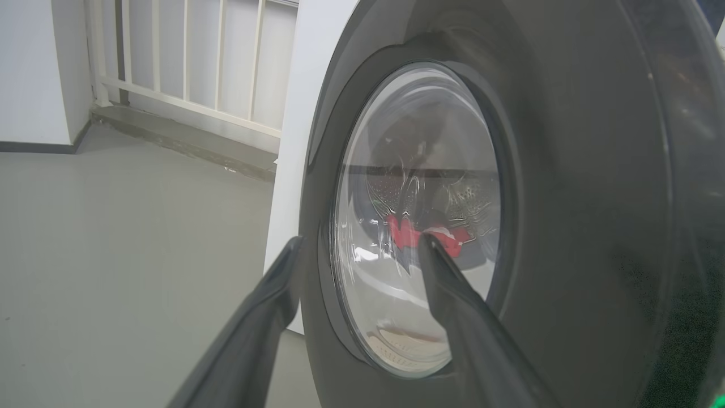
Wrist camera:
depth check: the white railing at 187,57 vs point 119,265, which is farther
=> The white railing at 187,57, it's more distant.
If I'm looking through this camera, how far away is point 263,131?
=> Roughly 1.47 m.
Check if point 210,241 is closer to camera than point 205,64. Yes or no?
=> yes
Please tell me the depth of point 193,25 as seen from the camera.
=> Approximately 1.31 m.
